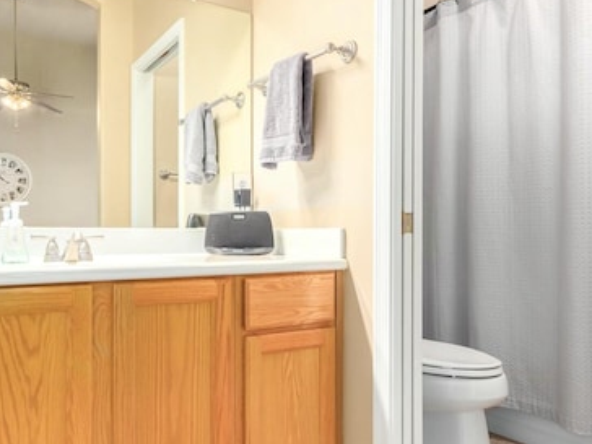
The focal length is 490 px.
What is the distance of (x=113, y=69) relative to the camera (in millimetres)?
1694

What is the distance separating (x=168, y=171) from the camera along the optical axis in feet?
6.05

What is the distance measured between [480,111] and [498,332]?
3.16 ft

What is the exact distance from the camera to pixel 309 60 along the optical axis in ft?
5.41

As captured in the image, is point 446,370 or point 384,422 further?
point 446,370

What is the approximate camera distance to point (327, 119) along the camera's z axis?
65.1 inches

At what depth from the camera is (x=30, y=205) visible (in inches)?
59.0

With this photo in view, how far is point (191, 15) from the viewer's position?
74.5 inches

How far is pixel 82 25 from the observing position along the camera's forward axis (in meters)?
1.63

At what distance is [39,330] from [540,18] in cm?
220

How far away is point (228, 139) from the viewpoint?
1985 mm

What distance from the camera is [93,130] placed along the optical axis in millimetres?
1644

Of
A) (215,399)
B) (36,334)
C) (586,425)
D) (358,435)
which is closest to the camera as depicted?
(36,334)

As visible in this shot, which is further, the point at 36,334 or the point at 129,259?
the point at 129,259

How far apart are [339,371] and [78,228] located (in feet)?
3.22

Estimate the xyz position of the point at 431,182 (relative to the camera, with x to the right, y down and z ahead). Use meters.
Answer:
(0.63, -0.19, 2.49)

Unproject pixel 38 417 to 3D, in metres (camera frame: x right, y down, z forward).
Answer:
(-0.57, 0.43, 1.00)

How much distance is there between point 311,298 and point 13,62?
121 centimetres

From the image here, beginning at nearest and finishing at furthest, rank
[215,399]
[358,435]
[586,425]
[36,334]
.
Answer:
[36,334], [215,399], [358,435], [586,425]

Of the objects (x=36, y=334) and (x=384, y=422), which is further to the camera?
(x=384, y=422)

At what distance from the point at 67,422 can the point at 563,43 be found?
7.19 feet

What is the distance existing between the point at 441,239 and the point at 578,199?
571mm

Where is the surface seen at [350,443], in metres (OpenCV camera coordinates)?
(0.16, 0.68, 1.57)
